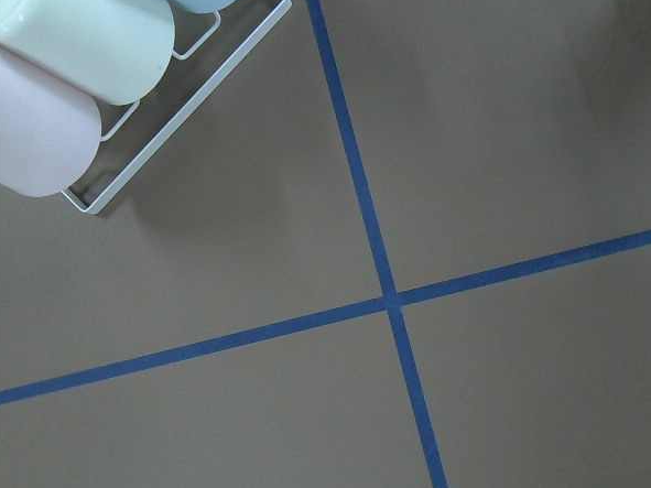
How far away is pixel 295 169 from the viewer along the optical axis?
383mm

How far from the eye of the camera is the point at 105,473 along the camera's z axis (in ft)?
1.255

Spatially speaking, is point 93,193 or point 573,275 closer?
point 573,275

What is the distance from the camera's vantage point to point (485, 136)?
1.209ft

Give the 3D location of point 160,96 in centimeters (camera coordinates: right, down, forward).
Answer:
(-12.9, -11.5, 39.9)

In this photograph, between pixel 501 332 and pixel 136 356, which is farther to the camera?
pixel 136 356

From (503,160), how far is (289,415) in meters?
0.239

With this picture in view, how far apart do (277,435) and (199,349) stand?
0.084 metres

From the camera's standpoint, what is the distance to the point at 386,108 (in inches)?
14.90

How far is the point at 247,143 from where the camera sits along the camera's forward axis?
38.9 cm

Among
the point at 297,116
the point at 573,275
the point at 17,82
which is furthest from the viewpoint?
the point at 297,116

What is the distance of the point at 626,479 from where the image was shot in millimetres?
340

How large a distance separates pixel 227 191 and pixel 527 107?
22.7 cm

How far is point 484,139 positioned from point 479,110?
0.021m

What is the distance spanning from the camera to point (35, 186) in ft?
0.990

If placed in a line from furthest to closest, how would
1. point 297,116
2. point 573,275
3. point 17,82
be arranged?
point 297,116 → point 573,275 → point 17,82

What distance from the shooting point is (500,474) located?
35.0 centimetres

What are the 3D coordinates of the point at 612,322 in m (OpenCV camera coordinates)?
(0.196, 0.053, 0.349)

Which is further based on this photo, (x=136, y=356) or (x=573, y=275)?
(x=136, y=356)

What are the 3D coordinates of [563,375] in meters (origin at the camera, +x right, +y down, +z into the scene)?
(0.163, 0.090, 0.350)

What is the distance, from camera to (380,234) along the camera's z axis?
372 millimetres

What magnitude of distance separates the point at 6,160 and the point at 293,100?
195mm

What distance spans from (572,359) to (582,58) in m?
0.213
